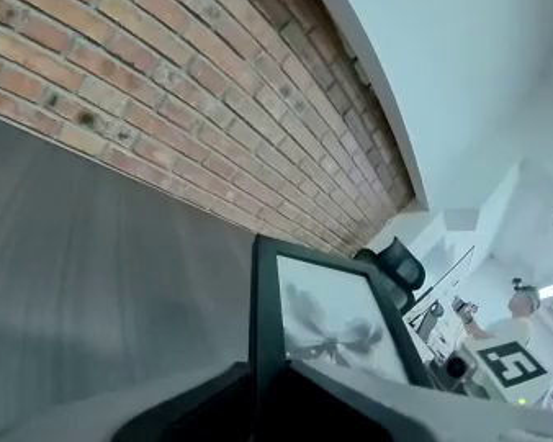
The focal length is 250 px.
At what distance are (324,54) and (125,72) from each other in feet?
1.810

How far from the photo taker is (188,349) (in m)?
0.339

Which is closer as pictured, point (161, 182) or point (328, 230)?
point (161, 182)

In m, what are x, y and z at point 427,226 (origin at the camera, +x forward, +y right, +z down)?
(1.423, 0.954, 0.024)

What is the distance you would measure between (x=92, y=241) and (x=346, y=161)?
921 mm

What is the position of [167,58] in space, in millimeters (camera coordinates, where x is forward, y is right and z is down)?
(504, -251, -386)

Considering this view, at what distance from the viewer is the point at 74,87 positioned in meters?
0.432

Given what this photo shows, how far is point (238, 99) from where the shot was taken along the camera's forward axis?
0.649 meters

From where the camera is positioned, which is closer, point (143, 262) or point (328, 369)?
point (328, 369)

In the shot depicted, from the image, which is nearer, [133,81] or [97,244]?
[97,244]

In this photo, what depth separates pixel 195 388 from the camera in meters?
0.076

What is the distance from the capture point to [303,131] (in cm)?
81.8

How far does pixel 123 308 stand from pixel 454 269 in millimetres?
3011

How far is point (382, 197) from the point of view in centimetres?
131.4

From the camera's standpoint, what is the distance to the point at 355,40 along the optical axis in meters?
0.602

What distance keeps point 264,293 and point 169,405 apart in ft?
0.256

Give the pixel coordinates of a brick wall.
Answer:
[0,7]

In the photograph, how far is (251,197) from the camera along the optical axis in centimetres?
87.8
